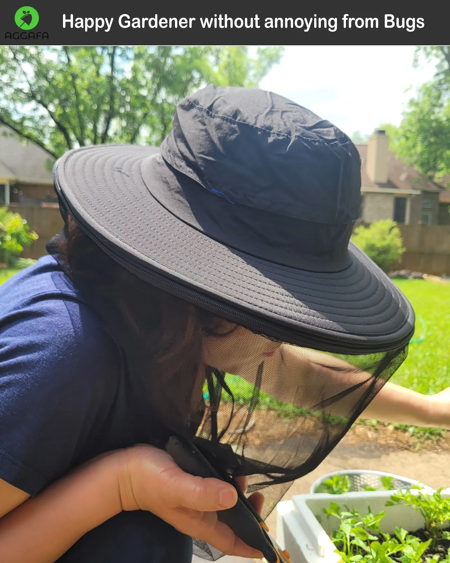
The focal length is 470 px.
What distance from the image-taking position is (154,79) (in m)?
16.8

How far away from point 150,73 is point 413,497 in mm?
17532

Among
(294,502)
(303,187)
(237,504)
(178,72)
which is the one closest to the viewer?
(303,187)

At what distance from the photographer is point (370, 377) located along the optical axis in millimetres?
973

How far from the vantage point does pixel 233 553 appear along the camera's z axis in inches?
41.3

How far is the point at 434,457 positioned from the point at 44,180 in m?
21.2

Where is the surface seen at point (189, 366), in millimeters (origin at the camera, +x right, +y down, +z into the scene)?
(-65, 159, 870)

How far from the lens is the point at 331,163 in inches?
33.6

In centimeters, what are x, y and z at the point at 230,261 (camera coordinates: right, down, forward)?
(1, -3, 78)

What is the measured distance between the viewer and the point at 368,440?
111 inches

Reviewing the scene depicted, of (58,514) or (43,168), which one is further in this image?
(43,168)

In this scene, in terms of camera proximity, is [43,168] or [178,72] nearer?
[178,72]

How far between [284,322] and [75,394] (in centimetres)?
41

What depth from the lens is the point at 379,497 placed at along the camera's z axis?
5.19ft

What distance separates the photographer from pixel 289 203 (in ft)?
2.74

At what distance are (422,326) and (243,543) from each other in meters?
4.69

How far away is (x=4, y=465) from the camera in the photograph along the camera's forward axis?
793 millimetres

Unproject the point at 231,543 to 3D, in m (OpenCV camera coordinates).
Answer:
(0.01, 0.59, 1.04)

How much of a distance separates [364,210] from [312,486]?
1933cm

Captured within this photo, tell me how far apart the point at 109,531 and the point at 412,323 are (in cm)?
79

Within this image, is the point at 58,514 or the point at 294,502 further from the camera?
the point at 294,502

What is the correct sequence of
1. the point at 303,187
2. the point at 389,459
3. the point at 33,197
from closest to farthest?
the point at 303,187 < the point at 389,459 < the point at 33,197

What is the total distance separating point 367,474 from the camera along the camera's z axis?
1.92m
